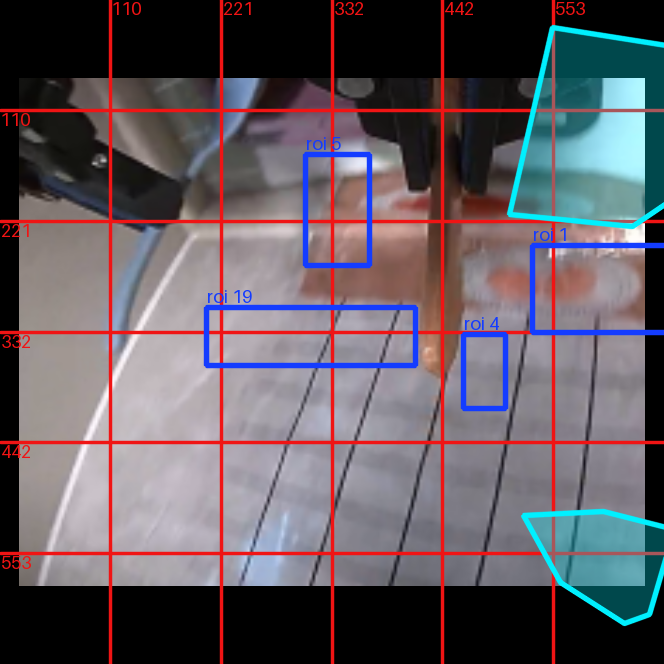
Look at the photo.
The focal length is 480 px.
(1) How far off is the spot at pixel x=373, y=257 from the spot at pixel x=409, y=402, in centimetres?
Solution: 11.4
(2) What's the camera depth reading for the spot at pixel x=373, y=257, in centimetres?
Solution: 32.9
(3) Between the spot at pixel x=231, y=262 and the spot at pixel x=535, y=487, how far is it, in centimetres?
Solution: 29.2
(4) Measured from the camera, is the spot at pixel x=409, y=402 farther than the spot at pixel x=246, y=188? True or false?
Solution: False.
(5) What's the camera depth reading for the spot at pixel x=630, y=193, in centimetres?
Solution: 25.8
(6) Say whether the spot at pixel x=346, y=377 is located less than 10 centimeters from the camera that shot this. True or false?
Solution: False.
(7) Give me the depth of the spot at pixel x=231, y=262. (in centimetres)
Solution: 39.3
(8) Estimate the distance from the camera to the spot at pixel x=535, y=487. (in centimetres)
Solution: 20.7
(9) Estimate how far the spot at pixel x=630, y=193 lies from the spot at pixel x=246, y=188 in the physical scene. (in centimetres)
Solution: 31.2
